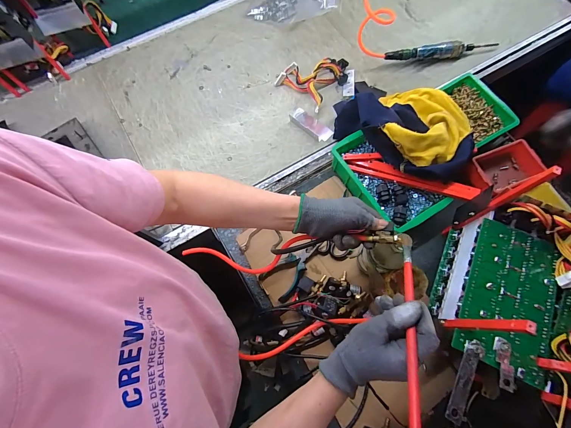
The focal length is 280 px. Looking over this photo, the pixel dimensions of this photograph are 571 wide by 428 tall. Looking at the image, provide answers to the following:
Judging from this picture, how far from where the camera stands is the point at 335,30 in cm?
87.8

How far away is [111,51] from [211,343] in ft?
3.072

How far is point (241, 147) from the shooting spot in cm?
74.3

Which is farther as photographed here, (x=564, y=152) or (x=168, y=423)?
(x=564, y=152)

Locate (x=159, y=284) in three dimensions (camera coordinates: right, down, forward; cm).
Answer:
(-12.8, 7.1, 28.3)

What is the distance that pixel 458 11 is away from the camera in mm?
872

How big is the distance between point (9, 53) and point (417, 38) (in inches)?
44.31

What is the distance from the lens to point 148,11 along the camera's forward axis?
914 millimetres

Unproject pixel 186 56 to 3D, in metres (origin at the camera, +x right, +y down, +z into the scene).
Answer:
(-0.301, -0.477, 0.851)

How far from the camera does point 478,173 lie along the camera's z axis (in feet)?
2.078

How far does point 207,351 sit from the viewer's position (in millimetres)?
349

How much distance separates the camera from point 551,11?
84.8 cm

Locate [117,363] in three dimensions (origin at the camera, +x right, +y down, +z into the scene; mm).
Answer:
(-129, 115, 216)

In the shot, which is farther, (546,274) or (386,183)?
(386,183)

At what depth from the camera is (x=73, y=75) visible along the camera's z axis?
0.827 m

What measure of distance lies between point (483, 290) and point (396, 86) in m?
0.590

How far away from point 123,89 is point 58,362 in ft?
2.781

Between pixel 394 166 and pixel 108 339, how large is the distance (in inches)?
23.16

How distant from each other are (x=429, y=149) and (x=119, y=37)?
0.979 m

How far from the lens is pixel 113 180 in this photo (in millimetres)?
281

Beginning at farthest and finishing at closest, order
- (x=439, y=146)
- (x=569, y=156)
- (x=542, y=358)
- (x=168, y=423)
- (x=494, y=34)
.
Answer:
(x=569, y=156)
(x=494, y=34)
(x=439, y=146)
(x=542, y=358)
(x=168, y=423)

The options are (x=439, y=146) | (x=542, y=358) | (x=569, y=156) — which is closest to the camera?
(x=542, y=358)

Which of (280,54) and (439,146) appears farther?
(280,54)
